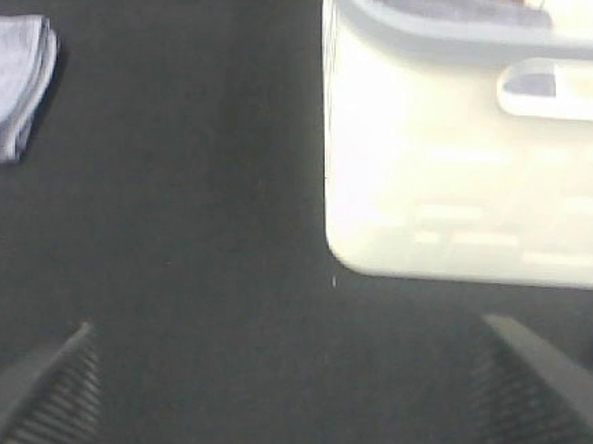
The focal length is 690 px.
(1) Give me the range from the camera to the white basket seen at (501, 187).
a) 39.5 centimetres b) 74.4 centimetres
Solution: a)
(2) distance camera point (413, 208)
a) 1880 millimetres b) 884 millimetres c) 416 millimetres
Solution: c)
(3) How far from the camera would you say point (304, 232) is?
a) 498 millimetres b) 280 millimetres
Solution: a)
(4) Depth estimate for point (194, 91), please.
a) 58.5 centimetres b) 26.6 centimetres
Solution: a)
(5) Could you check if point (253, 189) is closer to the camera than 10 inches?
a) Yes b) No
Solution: b)
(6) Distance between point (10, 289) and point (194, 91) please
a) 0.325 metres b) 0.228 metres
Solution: b)
